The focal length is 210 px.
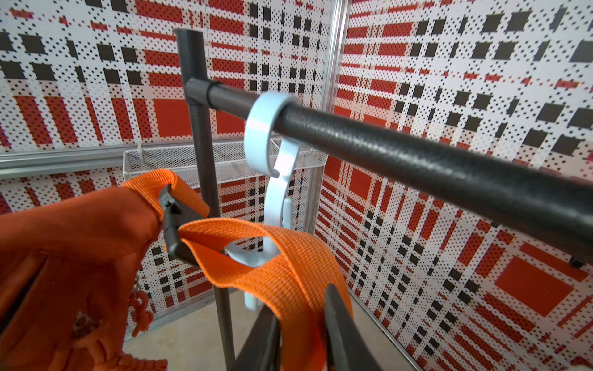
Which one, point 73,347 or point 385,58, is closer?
point 73,347

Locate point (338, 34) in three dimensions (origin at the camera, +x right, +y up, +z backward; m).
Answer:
(0.102, 0.353, -0.533)

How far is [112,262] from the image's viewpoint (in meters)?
0.131

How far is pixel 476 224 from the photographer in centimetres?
38.6

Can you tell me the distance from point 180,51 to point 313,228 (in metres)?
0.735

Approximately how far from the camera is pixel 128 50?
350mm

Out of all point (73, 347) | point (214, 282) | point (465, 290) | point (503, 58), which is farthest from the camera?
point (465, 290)

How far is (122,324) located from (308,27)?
1.959ft

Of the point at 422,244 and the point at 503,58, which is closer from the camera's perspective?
the point at 503,58

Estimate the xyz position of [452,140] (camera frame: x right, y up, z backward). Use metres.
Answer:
(0.288, 0.073, -0.389)

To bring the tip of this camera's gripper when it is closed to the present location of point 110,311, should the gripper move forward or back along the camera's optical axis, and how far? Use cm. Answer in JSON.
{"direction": "forward", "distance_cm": 4.1}

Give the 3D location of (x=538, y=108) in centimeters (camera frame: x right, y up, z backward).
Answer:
(34.1, 9.7, -29.4)

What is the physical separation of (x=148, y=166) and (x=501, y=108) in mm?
625

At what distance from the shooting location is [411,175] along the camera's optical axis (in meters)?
0.075

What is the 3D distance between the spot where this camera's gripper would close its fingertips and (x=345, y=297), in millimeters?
22

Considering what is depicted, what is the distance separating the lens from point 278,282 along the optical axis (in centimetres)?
8.0

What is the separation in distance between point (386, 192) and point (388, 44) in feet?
1.028

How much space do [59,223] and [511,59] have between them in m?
0.519

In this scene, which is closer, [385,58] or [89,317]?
[89,317]

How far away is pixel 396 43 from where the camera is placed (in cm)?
43.6

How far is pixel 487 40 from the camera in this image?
1.059 ft

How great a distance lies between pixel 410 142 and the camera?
3.00 inches

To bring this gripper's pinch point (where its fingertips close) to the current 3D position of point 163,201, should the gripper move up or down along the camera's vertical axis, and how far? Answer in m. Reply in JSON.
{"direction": "up", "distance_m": 0.039}

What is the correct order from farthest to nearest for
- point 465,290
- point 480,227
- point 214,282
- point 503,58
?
point 465,290, point 480,227, point 503,58, point 214,282

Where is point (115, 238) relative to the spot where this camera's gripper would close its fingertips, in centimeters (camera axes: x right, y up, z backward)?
(-11.3, 1.9, -3.2)

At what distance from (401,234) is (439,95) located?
0.304 m

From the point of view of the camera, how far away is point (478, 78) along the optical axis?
0.340m
